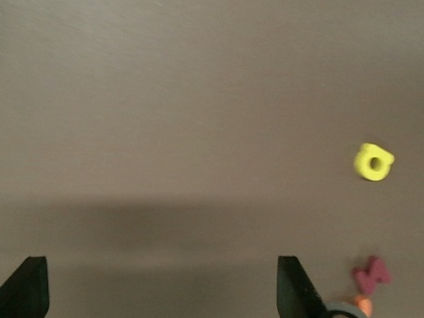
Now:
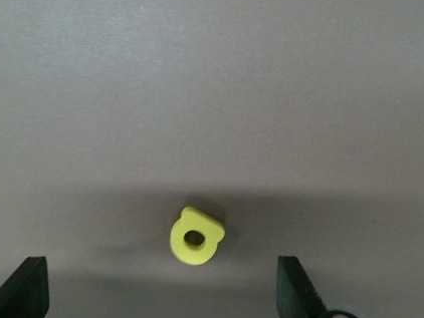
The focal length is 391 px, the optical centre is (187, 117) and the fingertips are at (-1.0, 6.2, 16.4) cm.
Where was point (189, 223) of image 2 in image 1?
[372, 153]
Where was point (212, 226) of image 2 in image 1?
[386, 153]
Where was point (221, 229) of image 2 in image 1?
[392, 155]
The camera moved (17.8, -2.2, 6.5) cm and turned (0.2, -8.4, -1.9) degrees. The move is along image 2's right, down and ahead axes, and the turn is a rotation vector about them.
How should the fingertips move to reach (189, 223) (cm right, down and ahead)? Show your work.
Match in image 1: (372, 153)
Lens distortion: small
Corrected for the turn = (372, 153) rotated by (-0.2, 8.4, 1.9) degrees = (447, 165)
Disparity in x = 447 - 189 = 258 px
Pixels from centre = 447 - 187 = 260 px
Depth = (focal length * move right - pixels from centre * move ahead) / disparity = (391 * 17.8 - 260 * 6.5) / 258 = (6959.8 - 1690) / 258 = 5269.8 / 258 = 20.4 cm
Right of the camera = (x - centre x) * depth / focal length = (189 - 187) * 20.4 / 391 = 0.1 cm
Down from the camera = (y - centre y) * depth / focal length = (223 - 117) * 20.4 / 391 = 5.5 cm
Offset = (right, down, depth) - fingertips = (0.1, 5.5, 20.4) - (-1.0, 6.2, 16.4) = (1.1, -0.7, 4.0) cm
If I closed now, would that point be between the fingertips? no
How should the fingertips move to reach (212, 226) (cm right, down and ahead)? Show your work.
Match in image 1: (386, 153)
Lens distortion: small
Corrected for the turn = (386, 153) rotated by (-0.2, 8.4, 1.9) degrees = (463, 166)
Disparity in x = 463 - 212 = 251 px
Pixels from centre = 463 - 187 = 276 px
Depth = (focal length * move right - pixels from centre * move ahead) / disparity = (391 * 17.8 - 276 * 6.5) / 251 = (6959.8 - 1794) / 251 = 5165.8 / 251 = 20.6 cm
Right of the camera = (x - centre x) * depth / focal length = (212 - 187) * 20.6 / 391 = 1.3 cm
Down from the camera = (y - centre y) * depth / focal length = (226 - 117) * 20.6 / 391 = 5.7 cm
Offset = (right, down, depth) - fingertips = (1.3, 5.7, 20.6) - (-1.0, 6.2, 16.4) = (2.3, -0.5, 4.2) cm
If I closed now, would that point be between the fingertips? no
